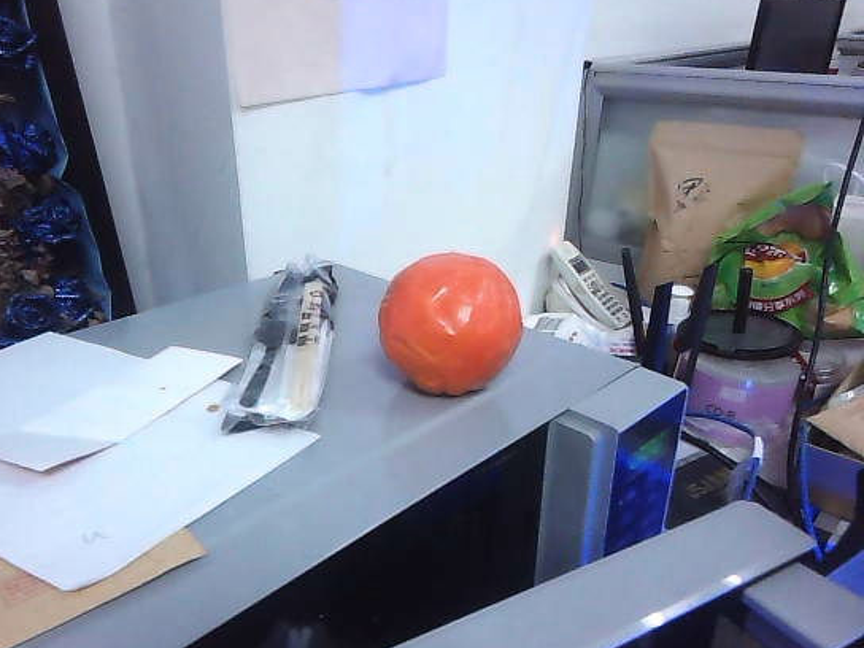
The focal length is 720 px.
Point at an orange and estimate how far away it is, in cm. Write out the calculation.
Location: (451, 323)
Edge pixels: (400, 371), (501, 270)
Size in the image = √((501 - 400)² + (371 - 270)²) = 143 px
True size ≈ 7.3 cm
Distance from the camera = focal length · true size / size in the image = 720 · 7.3 / 143 = 36.8 cm
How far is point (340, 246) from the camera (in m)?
0.771
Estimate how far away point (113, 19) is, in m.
0.717
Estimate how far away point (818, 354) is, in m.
0.877
